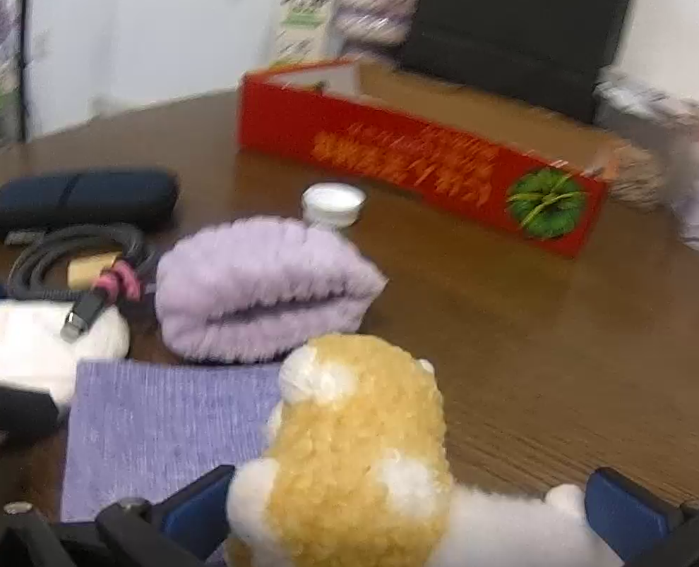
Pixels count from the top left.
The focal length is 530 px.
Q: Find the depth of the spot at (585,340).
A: 29.1 centimetres or so.
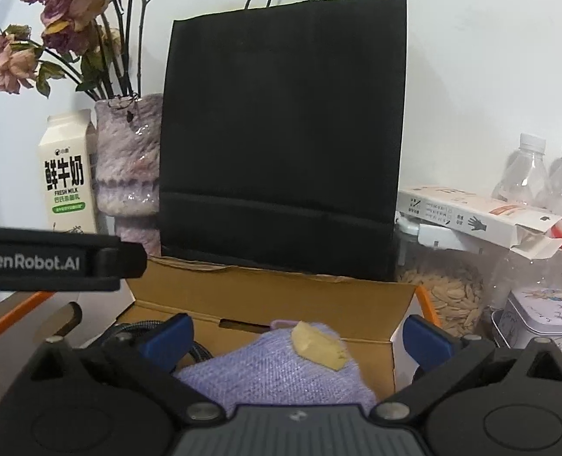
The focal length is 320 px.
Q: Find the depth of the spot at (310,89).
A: 25.9 centimetres or so.
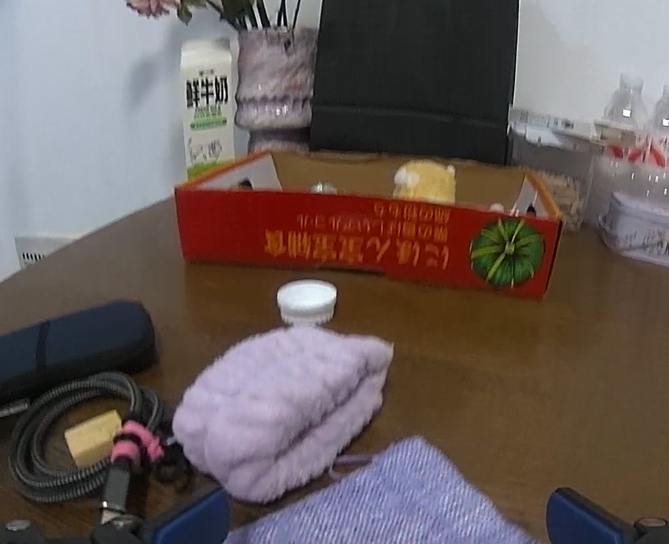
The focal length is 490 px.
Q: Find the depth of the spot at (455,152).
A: 57.4 centimetres or so.
